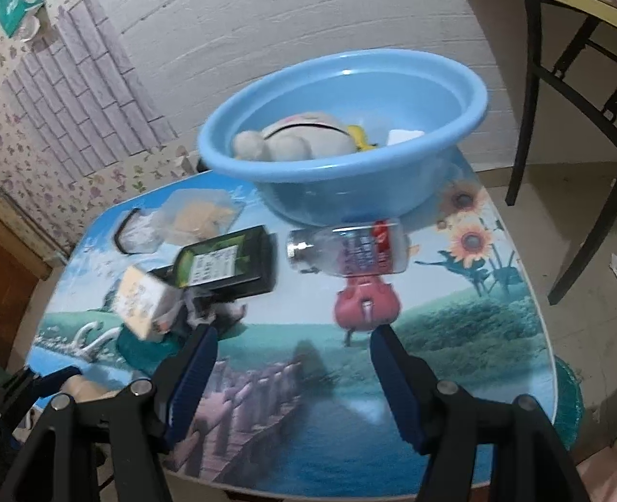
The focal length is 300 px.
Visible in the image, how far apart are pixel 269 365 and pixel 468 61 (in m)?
0.842

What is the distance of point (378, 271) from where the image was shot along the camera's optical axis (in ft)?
0.677

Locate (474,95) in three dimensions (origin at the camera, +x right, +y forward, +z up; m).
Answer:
(0.123, 0.169, 0.113)

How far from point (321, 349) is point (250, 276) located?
2.87 inches

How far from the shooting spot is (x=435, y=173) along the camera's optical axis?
0.199 metres

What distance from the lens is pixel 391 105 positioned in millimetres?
299

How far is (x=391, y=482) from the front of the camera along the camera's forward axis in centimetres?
12.1

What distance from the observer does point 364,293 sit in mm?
205

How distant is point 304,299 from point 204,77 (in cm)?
74.1

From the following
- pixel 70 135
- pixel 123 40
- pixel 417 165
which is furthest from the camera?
pixel 70 135

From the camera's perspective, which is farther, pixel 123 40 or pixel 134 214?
pixel 123 40

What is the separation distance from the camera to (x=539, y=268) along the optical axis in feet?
2.258

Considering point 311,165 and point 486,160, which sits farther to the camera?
point 486,160

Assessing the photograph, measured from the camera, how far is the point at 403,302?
0.192 m

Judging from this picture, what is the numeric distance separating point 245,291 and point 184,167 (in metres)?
0.805

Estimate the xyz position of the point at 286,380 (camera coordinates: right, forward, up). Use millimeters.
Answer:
(-14, 178, -84)

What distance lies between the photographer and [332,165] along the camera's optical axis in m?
0.149

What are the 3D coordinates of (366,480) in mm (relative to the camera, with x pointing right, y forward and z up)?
(34, 125, -126)

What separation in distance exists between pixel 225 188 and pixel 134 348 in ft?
0.703

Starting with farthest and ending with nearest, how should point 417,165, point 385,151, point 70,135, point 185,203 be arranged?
point 70,135
point 185,203
point 417,165
point 385,151

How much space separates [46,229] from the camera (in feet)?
3.950

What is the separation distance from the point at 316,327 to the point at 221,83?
29.55 inches

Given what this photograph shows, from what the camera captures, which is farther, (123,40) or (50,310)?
(123,40)
